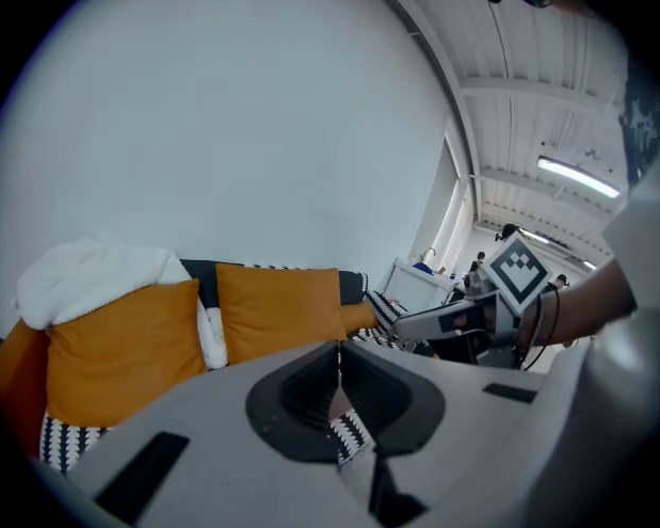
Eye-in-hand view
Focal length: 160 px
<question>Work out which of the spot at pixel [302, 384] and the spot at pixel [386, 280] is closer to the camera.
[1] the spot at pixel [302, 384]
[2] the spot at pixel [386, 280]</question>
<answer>[1]</answer>
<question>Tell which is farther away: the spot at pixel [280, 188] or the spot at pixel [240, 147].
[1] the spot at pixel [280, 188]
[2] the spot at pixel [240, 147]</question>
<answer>[1]</answer>
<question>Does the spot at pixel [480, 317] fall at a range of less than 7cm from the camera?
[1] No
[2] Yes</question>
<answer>[1]</answer>
